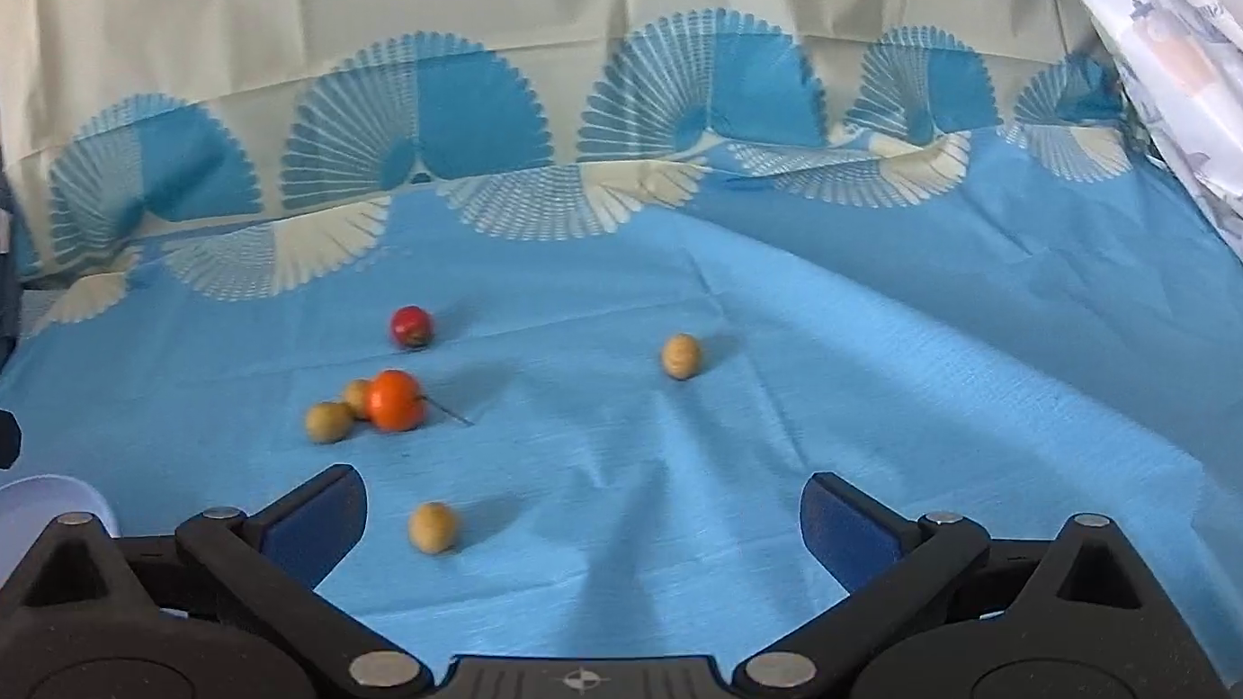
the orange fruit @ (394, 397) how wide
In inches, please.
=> 1.4 inches
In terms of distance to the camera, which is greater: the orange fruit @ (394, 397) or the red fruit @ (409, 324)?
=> The red fruit
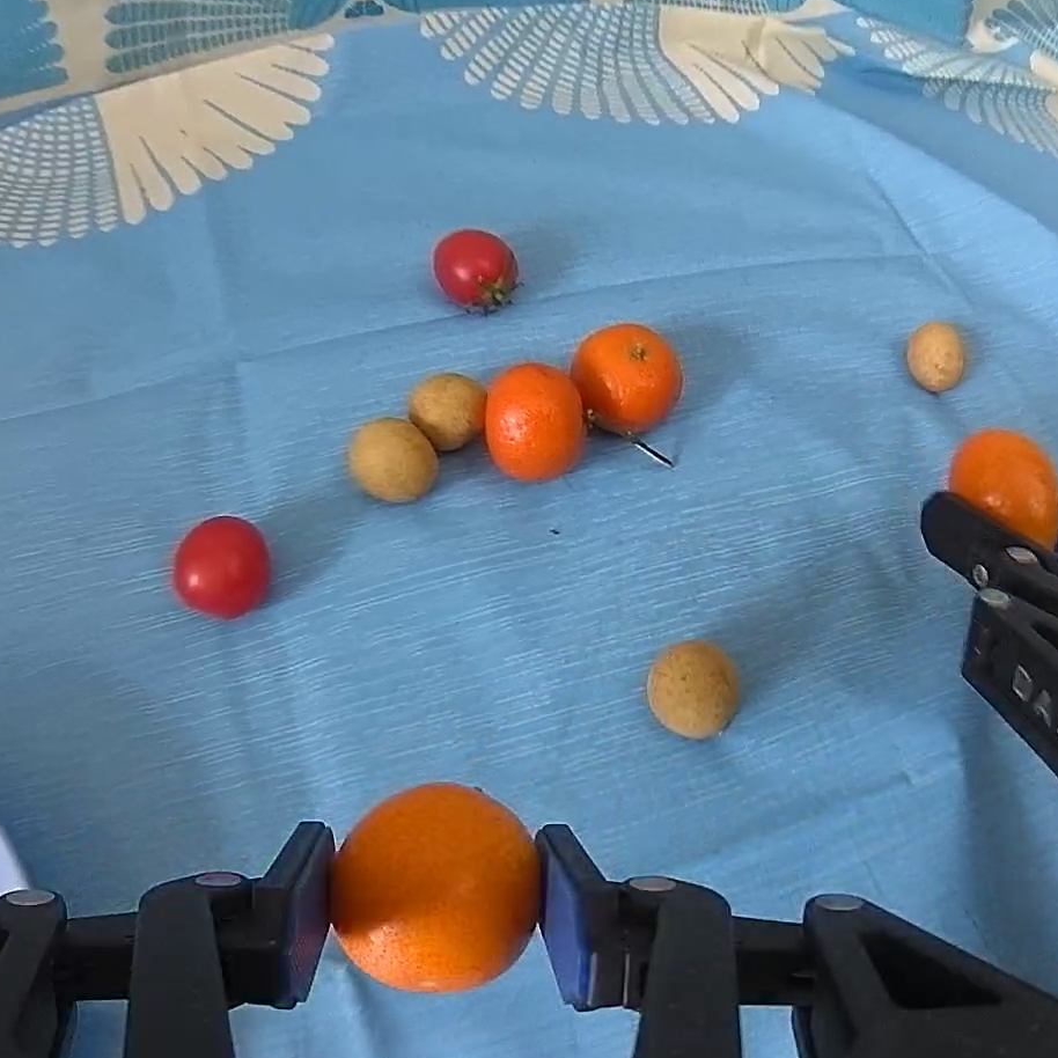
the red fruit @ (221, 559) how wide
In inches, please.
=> 1.2 inches
